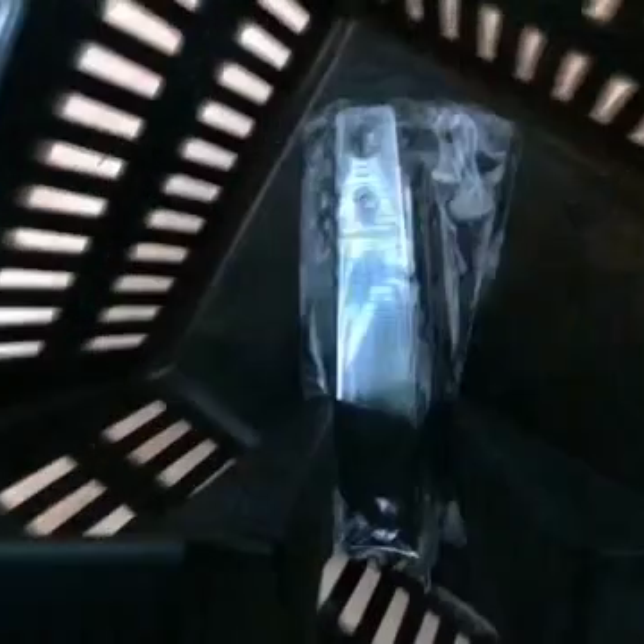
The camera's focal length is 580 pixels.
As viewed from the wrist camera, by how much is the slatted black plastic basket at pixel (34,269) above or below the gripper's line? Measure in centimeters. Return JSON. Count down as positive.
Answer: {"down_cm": -3.3}
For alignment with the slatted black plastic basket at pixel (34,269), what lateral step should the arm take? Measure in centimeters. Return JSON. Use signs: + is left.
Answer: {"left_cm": 5.9}
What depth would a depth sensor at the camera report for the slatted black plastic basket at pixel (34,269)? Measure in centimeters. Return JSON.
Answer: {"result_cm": 9.1}
